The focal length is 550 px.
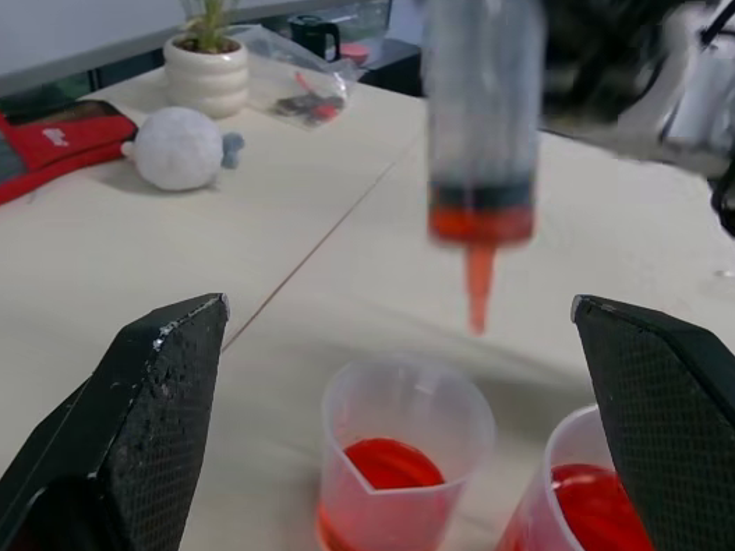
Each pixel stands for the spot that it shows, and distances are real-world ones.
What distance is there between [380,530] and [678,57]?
0.753ft

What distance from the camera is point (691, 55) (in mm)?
215

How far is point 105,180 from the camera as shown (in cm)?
51.1

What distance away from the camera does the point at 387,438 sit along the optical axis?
0.943 ft

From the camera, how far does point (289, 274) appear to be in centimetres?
44.1

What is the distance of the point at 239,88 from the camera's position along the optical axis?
0.655m

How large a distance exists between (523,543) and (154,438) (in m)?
0.191

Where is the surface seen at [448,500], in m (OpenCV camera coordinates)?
(0.035, 0.098, 0.240)

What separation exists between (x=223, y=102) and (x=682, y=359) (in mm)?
649

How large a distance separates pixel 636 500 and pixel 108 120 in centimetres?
60.8

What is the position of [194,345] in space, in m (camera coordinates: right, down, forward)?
(-0.027, 0.011, 0.084)

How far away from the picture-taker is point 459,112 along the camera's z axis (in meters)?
0.169

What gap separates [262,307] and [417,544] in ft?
0.684

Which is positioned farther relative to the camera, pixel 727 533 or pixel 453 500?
pixel 453 500

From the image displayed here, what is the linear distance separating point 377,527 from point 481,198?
0.155m

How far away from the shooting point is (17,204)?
463mm

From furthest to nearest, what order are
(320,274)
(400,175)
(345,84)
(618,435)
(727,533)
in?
(345,84) → (400,175) → (320,274) → (618,435) → (727,533)

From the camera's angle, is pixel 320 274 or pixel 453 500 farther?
pixel 320 274

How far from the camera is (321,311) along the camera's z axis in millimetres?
410

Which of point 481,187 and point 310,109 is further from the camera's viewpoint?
point 310,109

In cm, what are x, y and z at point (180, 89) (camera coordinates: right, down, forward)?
(-21.6, -21.4, 62.7)

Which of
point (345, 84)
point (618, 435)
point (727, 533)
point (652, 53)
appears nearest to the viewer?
point (727, 533)

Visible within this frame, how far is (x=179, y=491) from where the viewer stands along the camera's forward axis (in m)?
0.075
